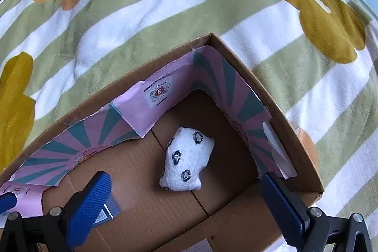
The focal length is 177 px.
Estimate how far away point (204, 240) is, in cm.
14.3
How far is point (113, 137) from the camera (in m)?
0.181
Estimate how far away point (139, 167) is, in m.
0.206
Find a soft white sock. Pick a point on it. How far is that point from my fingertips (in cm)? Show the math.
Where the fingertips would meet: at (185, 172), depth ≈ 12.9 cm
Soft white sock: at (189, 159), depth ≈ 17.2 cm
Forward = object depth − fingertip depth = 17.2 − 12.9 = 4.3 cm
Right of the fingertips ≈ 0.3 cm
Down from the fingertips ≈ -0.1 cm
Straight-line distance = √(forward² + right² + down²) = √(4.3² + 0.3² + (-0.1)²) = 4.3 cm
